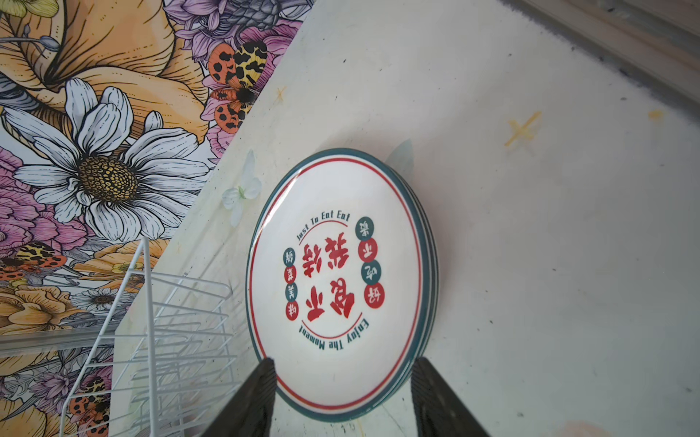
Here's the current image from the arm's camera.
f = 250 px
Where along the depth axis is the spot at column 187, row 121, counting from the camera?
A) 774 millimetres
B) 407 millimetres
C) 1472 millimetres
B
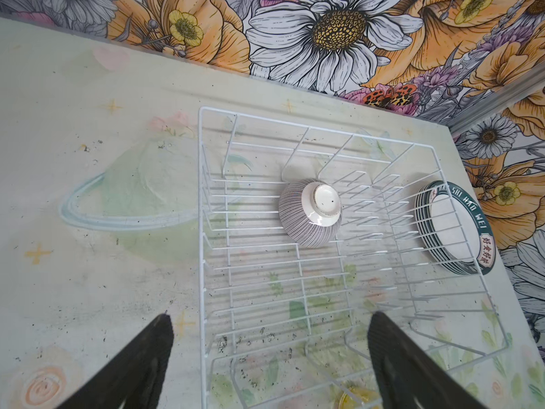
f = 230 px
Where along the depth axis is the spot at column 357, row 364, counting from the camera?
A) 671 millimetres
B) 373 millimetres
B
